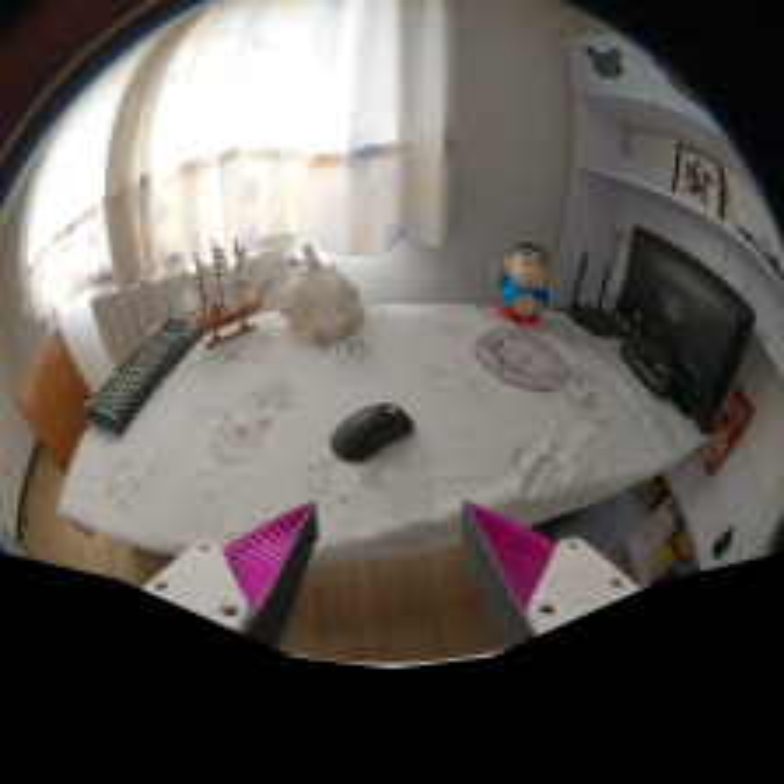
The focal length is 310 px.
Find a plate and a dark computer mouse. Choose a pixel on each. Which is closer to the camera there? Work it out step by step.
Plate: pixel (523, 358), depth ~ 63.2 cm
Dark computer mouse: pixel (369, 432), depth ~ 42.0 cm
Depths: 42.0 < 63.2
Closer to the camera: dark computer mouse
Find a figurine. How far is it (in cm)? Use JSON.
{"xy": [523, 281], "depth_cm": 66.4}
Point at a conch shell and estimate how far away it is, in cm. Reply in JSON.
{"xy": [323, 306], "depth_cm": 59.2}
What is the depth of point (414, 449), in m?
0.432
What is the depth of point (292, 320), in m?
0.638
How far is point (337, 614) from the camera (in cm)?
87.2
